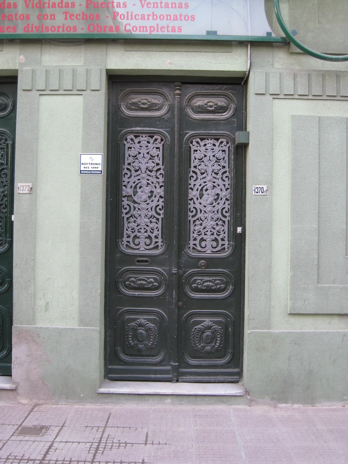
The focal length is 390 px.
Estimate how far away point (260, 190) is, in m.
4.15
